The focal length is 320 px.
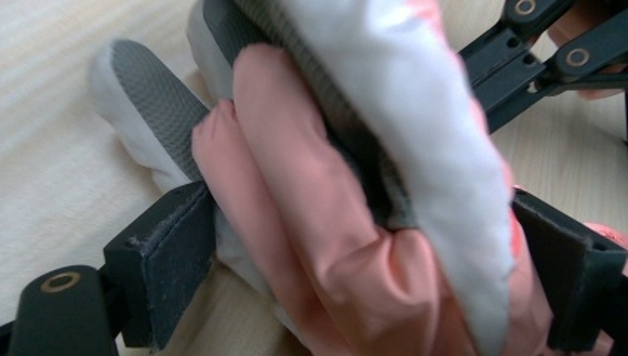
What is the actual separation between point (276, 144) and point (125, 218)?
0.068 m

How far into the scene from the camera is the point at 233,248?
0.291 feet

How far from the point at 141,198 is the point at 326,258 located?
7.6cm

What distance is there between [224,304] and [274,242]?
0.150 ft

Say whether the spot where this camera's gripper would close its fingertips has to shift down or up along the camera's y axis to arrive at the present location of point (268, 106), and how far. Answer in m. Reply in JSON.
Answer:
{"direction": "up", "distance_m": 0.022}

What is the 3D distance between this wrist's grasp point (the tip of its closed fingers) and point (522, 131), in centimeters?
16.5

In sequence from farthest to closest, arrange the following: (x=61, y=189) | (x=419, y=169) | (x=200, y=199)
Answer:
1. (x=61, y=189)
2. (x=200, y=199)
3. (x=419, y=169)

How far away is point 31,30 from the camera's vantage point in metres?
0.116

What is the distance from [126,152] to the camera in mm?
113

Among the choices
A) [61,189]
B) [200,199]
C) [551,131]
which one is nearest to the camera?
[200,199]

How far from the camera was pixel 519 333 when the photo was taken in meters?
0.062

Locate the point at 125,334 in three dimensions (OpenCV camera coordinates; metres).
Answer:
(-0.038, 0.032, 0.064)

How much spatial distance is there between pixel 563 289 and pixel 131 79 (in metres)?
0.114

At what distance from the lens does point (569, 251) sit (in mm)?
64

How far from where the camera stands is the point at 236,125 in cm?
7.9

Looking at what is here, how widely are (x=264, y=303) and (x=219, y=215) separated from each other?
0.042 meters

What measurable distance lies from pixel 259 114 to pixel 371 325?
50mm

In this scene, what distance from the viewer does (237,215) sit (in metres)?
0.078

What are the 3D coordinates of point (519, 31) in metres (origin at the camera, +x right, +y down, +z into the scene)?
(0.065, -0.046, 0.100)

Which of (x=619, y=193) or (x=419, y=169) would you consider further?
(x=619, y=193)

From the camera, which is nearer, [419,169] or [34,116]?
[419,169]

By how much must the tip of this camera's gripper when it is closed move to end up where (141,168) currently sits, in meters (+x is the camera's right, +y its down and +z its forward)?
(-0.071, -0.010, 0.000)

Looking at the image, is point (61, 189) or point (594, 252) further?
point (61, 189)

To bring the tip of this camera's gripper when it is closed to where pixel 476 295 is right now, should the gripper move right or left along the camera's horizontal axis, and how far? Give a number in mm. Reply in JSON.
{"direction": "right", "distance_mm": 20}

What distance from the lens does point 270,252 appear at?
0.077 m

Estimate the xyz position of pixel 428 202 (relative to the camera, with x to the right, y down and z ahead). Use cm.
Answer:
(2.2, 0.5, 6.1)

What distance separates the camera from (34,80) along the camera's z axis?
0.362 ft
